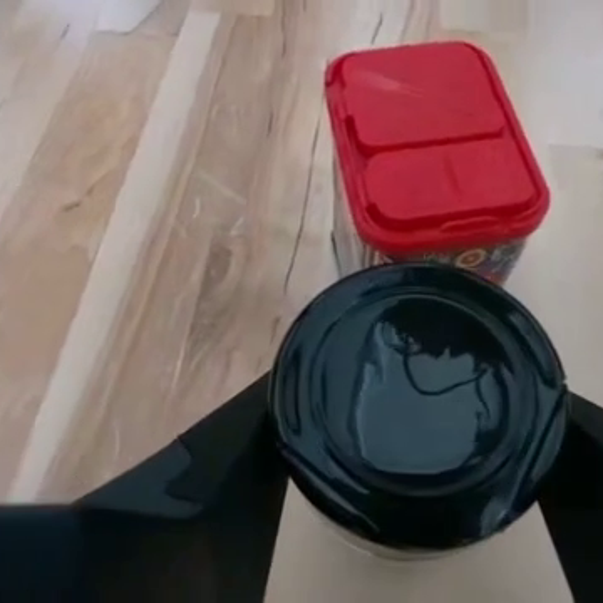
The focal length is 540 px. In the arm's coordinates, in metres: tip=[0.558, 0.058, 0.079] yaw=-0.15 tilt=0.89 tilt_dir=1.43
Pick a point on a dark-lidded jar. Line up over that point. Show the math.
Dark-lidded jar: pixel (419, 412)
Spot straight below the gripper: (410, 397)
Offset right in the picture ≈ -0.001 m
Offset up in the picture ≈ -0.012 m
Picture right, in the arm's axes = (cos(yaw), sin(yaw)) = (cos(-0.15), sin(-0.15)) = (0.989, -0.149)
Picture up, in the arm's axes = (-sin(yaw), cos(yaw)) = (0.149, 0.989)
Move = offset right × picture right + offset up × picture up = -0.001 × (0.989, -0.149) + (-0.012) × (0.149, 0.989) = (-0.003, -0.012) m
Goal = tip + move = (0.558, 0.058) + (-0.003, -0.012) = (0.555, 0.046) m
Length of the move = √((-0.003)² + (-0.012)²) = 0.012 m
Lined up to begin with (within 0.02 m)? 0.012 < 0.02, so yes
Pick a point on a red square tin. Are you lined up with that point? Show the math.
Red square tin: pixel (436, 154)
Spot straight below the gripper: (410, 397)
Offset right in the picture ≈ 0.008 m
Offset up in the picture ≈ 0.059 m
Picture right, in the arm's axes = (cos(yaw), sin(yaw)) = (cos(-0.15), sin(-0.15)) = (0.989, -0.149)
Picture up, in the arm's axes = (-sin(yaw), cos(yaw)) = (0.149, 0.989)
Move = offset right × picture right + offset up × picture up = 0.008 × (0.989, -0.149) + 0.059 × (0.149, 0.989) = (0.017, 0.057) m
Goal = tip + move = (0.558, 0.058) + (0.017, 0.057) = (0.575, 0.115) m
Length of the move = √(0.017² + 0.057²) = 0.059 m
Lined up (within 0.02 m)? 0.059 ≥ 0.02, so no
